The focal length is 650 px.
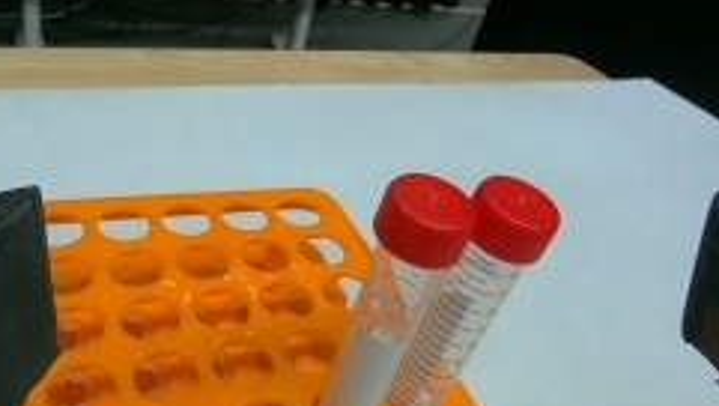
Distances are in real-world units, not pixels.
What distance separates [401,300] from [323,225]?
0.106m

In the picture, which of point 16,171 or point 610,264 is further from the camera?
point 610,264

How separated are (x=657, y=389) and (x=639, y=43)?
1085 mm

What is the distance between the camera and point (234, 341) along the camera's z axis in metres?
0.196

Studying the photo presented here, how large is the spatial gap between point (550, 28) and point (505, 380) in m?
1.296

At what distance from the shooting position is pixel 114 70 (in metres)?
0.443

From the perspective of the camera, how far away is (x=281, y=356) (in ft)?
0.640

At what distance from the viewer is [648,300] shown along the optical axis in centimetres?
35.5

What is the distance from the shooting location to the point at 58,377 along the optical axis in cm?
16.9

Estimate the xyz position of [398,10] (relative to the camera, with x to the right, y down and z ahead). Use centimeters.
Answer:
(15.2, -77.7, 262.0)

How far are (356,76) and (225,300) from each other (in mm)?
361

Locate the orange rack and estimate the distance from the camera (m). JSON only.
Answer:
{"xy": [168, 353], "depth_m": 0.186}

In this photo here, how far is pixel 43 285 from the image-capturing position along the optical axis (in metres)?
0.081

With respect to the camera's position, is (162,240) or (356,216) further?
(356,216)

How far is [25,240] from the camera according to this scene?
76 mm

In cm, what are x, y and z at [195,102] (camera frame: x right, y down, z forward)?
(-10.3, -6.2, 39.7)

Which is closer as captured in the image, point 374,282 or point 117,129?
point 374,282

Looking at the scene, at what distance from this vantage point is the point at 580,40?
137.1cm
